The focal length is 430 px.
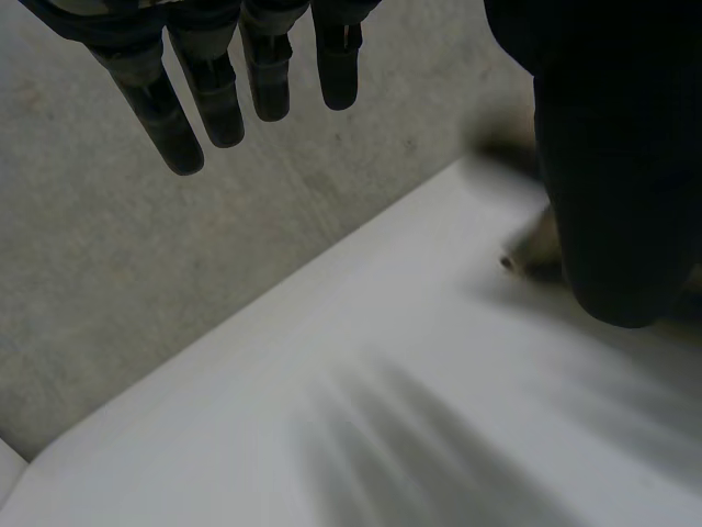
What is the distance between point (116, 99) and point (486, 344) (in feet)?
1.960

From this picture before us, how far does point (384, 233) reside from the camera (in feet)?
2.102

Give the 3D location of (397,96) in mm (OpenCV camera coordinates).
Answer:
(79, -298, 747)

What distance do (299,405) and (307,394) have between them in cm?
1.2

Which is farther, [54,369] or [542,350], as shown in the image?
[54,369]

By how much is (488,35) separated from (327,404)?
0.746 metres

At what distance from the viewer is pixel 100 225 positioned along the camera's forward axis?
620mm

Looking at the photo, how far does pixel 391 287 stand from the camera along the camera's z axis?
47.0cm

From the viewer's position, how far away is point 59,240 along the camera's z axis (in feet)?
1.985

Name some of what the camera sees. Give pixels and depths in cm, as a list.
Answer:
- grey wall (133, 286): 64.7 cm

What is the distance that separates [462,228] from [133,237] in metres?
0.474

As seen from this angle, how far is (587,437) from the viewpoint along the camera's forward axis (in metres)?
0.213

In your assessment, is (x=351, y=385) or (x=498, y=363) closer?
(x=498, y=363)

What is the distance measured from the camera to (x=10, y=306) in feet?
1.954

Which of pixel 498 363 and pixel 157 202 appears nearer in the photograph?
pixel 498 363

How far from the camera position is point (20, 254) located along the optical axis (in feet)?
1.938

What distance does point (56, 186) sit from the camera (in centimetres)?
59.4

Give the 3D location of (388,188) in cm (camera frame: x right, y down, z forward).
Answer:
(6.5, -14.0, 76.7)
